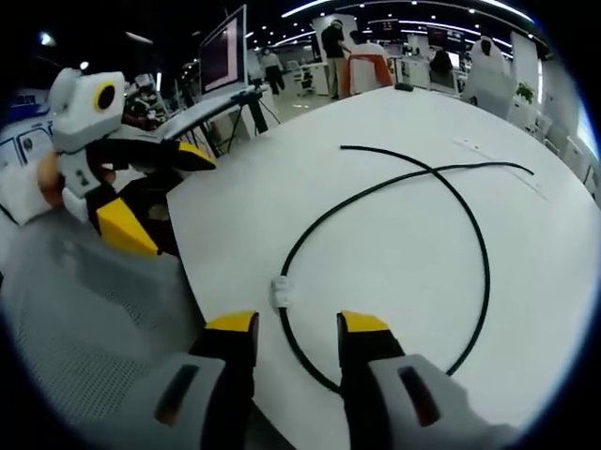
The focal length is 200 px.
Of the two, the spot at (361, 271) and the spot at (292, 94), which is closest to the camera?
(A) the spot at (361, 271)
(B) the spot at (292, 94)
Answer: A
The spot at (327, 81) or the spot at (394, 162), farther from camera?
(A) the spot at (394, 162)
(B) the spot at (327, 81)
Answer: B
Guess how far the spot at (197, 269) is from the lens.
(A) 9.6 inches
(B) 16.2 inches
Answer: A
what depth is the spot at (420, 247) at
(A) 13.2 inches
(B) 7.7 inches
Answer: B
Based on this photo, what's the distance between the spot at (420, 247) and the spot at (394, 162)?
(A) 4.2 inches
(B) 7.0 inches
Answer: B
Check: the spot at (303, 321) nearer than 10 inches to camera?
(A) Yes
(B) No
Answer: A
need distance the spot at (361, 271) to the spot at (197, 269)
(A) 14.6 inches
(B) 8.4 inches
Answer: B
